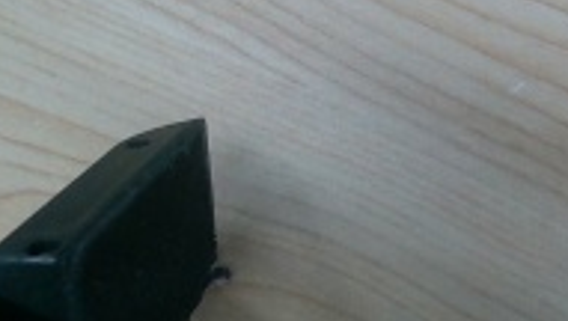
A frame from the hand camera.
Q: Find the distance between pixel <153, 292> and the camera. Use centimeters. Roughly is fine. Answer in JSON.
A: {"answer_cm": 8}
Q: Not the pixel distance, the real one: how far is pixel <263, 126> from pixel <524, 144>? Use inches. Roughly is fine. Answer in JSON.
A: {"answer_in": 2}
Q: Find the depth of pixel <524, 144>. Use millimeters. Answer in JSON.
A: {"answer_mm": 104}
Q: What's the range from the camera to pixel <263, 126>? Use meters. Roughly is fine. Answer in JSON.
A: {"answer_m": 0.11}
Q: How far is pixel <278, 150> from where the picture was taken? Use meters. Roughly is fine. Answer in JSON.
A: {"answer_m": 0.11}
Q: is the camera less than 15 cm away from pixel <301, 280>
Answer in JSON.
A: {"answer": true}
